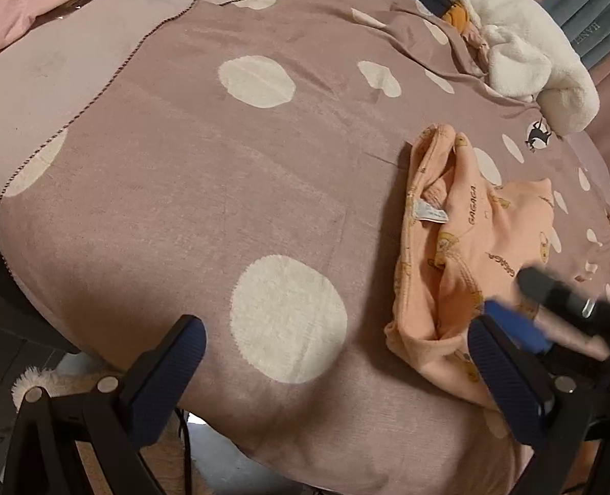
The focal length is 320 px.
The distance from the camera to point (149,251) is 14.3cm.
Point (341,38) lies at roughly 32.8cm from the camera.
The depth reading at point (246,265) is 16.3cm.
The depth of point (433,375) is 16.9cm.
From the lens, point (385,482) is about 15.3cm away.
